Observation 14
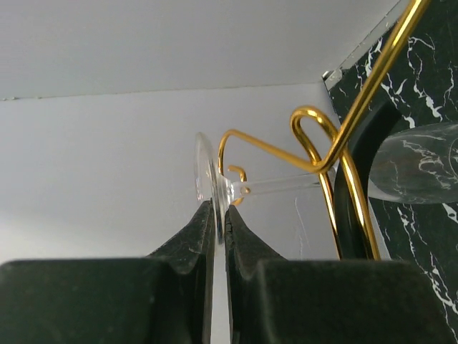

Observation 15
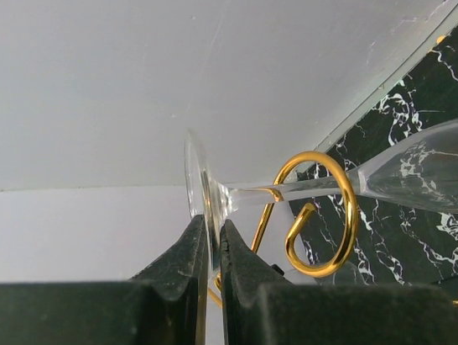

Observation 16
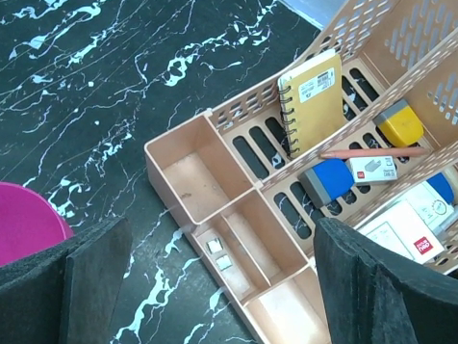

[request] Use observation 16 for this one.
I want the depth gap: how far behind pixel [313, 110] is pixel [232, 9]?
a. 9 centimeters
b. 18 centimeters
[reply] a. 9 centimeters
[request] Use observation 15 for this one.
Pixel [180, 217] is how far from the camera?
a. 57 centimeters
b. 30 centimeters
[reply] a. 57 centimeters
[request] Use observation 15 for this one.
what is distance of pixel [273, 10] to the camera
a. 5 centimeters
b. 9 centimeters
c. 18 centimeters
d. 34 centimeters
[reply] d. 34 centimeters
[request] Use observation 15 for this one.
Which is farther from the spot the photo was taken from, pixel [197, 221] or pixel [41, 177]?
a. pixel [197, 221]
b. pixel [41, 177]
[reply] b. pixel [41, 177]
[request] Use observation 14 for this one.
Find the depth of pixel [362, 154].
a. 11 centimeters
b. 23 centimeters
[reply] a. 11 centimeters
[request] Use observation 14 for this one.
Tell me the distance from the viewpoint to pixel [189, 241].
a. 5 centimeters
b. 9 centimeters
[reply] b. 9 centimeters
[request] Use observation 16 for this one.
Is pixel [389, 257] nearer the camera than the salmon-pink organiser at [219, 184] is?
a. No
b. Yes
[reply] b. Yes
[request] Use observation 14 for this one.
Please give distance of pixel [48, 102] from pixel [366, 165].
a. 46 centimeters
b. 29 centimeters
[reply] a. 46 centimeters
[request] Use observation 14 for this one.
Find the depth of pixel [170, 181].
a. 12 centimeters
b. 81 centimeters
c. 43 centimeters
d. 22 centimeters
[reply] c. 43 centimeters
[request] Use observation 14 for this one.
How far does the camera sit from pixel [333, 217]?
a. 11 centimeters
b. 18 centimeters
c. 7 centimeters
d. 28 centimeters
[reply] a. 11 centimeters
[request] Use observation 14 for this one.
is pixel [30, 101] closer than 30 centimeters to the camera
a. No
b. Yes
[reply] a. No
